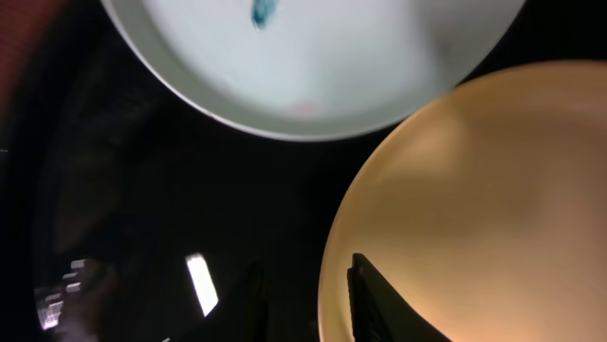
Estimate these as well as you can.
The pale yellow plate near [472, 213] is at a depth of thirteen centimetres.
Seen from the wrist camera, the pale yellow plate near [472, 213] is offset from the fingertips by eight centimetres to the right.
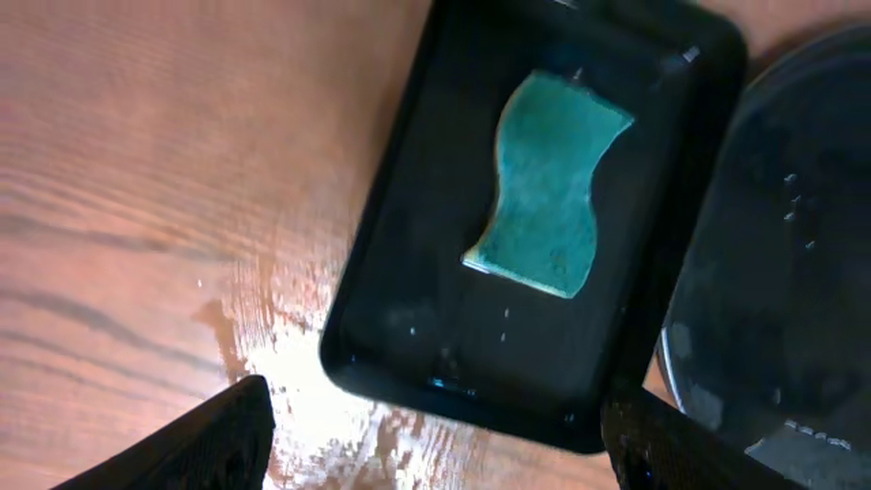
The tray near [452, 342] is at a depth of twenty-eight centimetres.
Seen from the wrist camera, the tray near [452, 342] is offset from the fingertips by one centimetre to the right.
